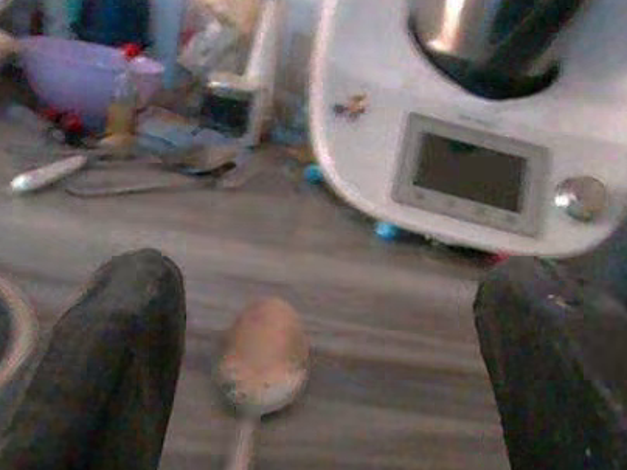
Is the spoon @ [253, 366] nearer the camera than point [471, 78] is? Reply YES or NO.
YES
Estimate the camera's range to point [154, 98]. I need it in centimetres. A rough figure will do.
63 centimetres
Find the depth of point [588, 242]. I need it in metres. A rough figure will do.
0.51 metres
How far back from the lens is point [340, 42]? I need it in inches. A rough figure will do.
21 inches
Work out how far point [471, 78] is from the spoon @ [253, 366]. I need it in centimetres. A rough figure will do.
36 centimetres
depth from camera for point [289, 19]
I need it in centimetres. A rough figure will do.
73 centimetres
